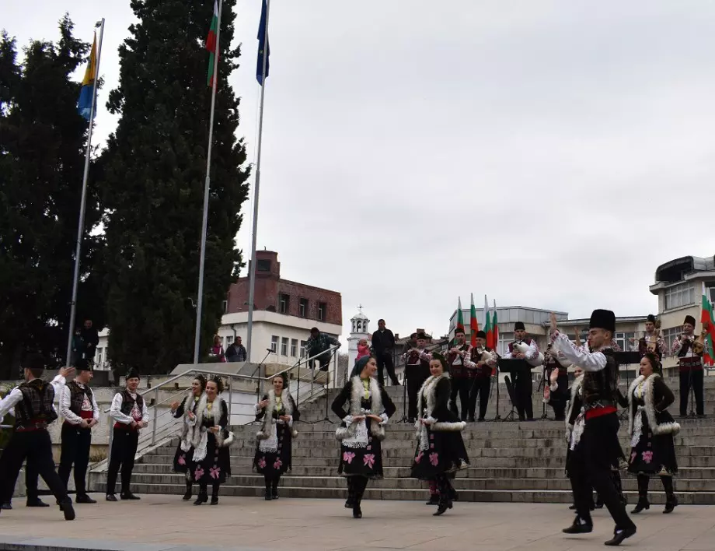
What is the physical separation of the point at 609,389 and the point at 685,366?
882cm

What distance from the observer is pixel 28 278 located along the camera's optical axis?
2681cm

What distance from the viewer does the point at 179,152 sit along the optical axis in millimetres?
27531

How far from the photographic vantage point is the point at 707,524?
930cm

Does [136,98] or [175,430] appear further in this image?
[136,98]

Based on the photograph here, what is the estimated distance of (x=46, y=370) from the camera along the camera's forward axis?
86.5ft

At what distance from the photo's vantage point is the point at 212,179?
2823cm

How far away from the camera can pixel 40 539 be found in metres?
8.19

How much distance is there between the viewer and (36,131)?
2778 centimetres

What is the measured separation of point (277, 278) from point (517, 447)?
54621mm

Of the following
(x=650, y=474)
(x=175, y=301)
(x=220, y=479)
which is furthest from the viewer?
(x=175, y=301)

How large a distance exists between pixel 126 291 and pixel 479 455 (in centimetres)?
1540

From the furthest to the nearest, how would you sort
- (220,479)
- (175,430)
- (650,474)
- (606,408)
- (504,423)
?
(175,430) > (504,423) > (220,479) > (650,474) > (606,408)

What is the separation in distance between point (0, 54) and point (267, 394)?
19.4m

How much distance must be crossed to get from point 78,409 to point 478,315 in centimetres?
6502

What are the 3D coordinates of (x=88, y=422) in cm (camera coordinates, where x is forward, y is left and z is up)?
(1276, 372, -203)

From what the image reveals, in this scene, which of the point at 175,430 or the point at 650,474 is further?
the point at 175,430

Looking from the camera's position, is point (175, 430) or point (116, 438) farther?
point (175, 430)

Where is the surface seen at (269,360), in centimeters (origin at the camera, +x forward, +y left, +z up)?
(6212, 594, -573)

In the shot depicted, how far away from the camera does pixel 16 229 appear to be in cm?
2698

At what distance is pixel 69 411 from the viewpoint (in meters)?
12.7

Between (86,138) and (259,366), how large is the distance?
12.0 m

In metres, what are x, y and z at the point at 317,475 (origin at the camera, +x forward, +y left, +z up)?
(15.03, 0.65, -3.25)
